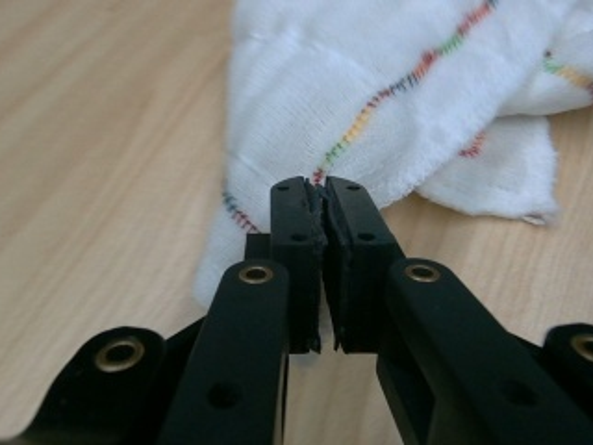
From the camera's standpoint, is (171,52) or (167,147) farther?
(171,52)

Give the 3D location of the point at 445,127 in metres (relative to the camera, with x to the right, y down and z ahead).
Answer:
(0.053, -0.034, 0.144)

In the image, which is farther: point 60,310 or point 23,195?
point 23,195

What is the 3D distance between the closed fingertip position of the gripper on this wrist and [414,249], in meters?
0.057

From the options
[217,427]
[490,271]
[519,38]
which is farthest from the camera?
[519,38]

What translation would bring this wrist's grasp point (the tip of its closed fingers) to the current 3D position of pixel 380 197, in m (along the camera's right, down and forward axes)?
(0.026, -0.004, 0.029)

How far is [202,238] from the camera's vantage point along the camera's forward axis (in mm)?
153

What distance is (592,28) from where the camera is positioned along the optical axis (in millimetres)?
165

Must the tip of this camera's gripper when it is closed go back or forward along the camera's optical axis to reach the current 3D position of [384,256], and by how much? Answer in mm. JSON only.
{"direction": "back", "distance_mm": 25}

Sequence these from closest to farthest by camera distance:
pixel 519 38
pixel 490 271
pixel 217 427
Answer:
pixel 217 427 < pixel 490 271 < pixel 519 38

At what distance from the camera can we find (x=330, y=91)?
14.0 cm

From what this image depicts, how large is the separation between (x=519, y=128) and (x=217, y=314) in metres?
0.152

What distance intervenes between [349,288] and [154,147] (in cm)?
12.6

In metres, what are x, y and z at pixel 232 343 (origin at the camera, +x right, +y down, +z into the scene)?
(-0.009, 0.018, 0.059)

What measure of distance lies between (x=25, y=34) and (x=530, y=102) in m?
0.258

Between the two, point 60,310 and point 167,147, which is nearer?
point 60,310

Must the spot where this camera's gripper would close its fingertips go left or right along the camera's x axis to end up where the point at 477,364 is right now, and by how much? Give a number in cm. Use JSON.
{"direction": "right", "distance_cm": 2.3}

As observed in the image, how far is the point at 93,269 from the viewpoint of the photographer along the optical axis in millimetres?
150

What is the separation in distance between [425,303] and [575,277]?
0.100 meters

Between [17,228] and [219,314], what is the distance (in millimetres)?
140

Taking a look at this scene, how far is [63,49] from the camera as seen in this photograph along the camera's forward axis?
0.212 m

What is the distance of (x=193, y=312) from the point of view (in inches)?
5.46

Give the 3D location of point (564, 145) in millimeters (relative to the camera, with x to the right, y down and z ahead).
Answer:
(107, -31, 162)

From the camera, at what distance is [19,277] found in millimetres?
150

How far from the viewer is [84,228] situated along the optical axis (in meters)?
0.158

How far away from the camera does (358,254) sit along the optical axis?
82 mm
